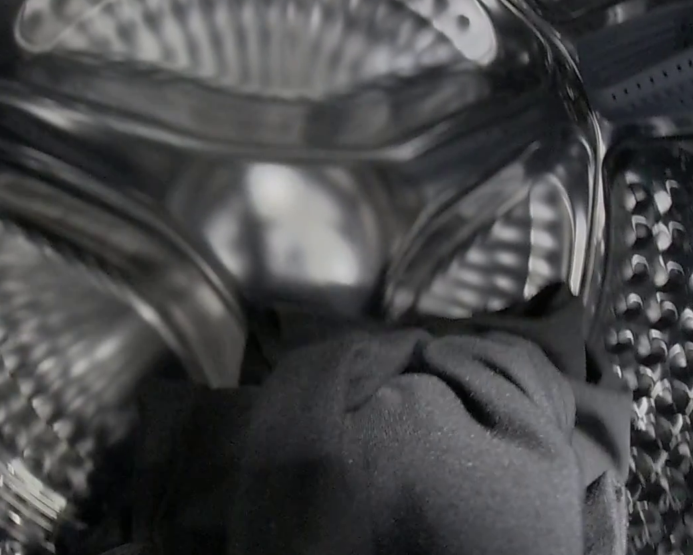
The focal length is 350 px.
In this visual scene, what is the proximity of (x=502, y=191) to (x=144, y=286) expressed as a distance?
8.33 inches

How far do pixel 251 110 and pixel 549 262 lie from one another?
23.5cm

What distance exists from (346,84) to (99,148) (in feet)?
0.39

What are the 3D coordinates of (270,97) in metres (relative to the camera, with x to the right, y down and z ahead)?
(-0.033, -0.087, 0.160)

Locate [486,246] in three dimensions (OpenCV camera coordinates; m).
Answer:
(0.088, -0.022, 0.219)

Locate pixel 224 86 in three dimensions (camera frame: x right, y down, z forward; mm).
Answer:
(-54, -93, 154)

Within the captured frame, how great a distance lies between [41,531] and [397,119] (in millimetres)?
316

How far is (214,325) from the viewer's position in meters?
0.16

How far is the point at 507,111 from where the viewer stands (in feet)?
0.70

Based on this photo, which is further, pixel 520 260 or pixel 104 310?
pixel 520 260

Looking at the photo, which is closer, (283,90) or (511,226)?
(283,90)

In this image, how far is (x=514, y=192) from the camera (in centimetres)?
22.5

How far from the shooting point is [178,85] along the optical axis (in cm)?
14.7

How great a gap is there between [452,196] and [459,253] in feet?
0.11

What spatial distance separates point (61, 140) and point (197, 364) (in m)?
0.13

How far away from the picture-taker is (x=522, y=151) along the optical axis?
22.1 centimetres

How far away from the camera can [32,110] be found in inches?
5.10

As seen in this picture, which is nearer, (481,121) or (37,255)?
(37,255)

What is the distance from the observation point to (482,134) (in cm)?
20.2

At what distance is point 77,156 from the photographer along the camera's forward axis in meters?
0.14

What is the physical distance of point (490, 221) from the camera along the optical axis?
0.707 feet
